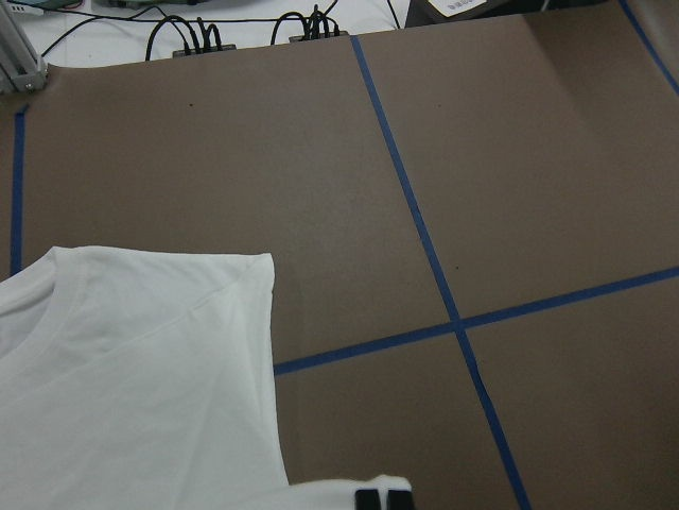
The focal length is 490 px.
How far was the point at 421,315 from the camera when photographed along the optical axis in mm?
473

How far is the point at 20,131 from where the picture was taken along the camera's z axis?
1.761 ft

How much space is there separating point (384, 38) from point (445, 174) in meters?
0.221

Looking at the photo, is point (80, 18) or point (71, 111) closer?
point (71, 111)

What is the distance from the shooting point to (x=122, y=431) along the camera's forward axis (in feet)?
1.323

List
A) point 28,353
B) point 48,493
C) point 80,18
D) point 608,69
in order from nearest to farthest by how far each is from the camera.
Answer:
point 48,493 → point 28,353 → point 608,69 → point 80,18

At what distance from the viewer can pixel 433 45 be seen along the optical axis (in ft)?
2.108

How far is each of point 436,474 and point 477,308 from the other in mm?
158

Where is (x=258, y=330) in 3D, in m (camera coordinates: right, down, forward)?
(-0.076, 0.072, 0.454)

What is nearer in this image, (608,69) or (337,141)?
(337,141)

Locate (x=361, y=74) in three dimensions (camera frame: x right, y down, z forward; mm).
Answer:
(25, -222, 611)

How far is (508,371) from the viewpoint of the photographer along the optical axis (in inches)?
17.89

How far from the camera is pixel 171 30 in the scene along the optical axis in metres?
0.756

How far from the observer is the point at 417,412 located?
0.432 metres

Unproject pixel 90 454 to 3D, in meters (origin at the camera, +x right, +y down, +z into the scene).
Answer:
(-0.202, 0.162, 0.395)

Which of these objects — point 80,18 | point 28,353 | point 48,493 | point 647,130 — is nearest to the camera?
point 48,493

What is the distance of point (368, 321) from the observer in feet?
1.532

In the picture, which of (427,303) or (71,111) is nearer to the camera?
(427,303)

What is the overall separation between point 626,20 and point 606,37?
0.179 ft

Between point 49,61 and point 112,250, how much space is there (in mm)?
426

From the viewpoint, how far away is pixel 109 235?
489 millimetres

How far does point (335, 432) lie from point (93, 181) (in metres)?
0.356

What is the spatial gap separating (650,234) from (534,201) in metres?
0.130
